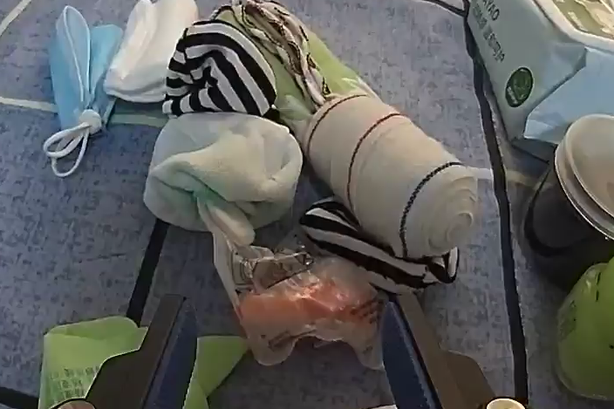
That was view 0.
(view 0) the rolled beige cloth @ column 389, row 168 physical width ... 0.045 m
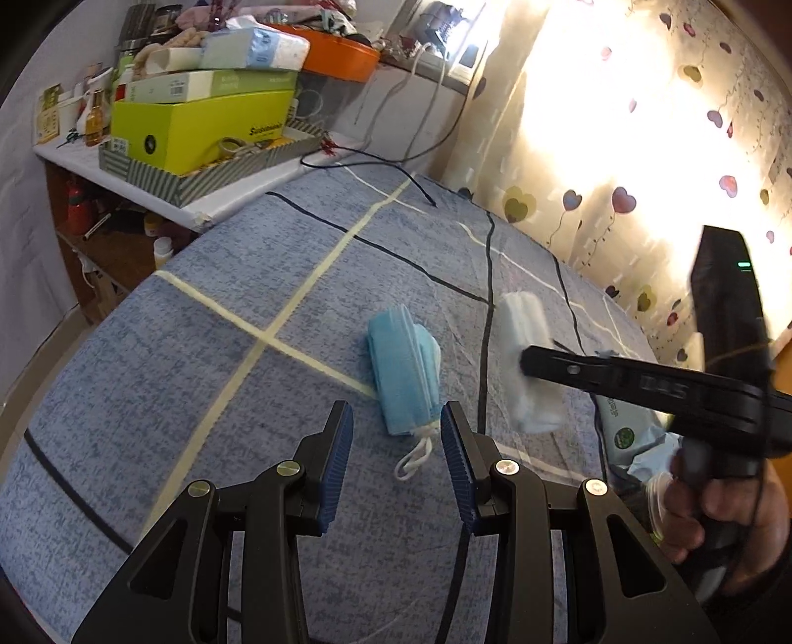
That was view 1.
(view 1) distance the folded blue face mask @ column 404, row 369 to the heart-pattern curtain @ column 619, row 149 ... 0.686 m
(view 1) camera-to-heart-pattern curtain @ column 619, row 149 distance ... 0.432 m
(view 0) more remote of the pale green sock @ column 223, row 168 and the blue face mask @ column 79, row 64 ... the blue face mask
